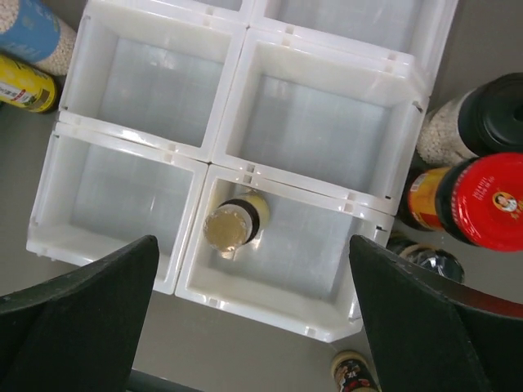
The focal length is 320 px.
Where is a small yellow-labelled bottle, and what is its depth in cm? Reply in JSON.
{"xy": [28, 89], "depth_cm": 31.4}
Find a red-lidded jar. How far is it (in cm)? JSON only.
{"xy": [471, 200], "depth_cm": 20.9}
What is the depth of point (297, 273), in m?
0.35
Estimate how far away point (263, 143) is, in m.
0.35
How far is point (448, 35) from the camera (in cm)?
33.8
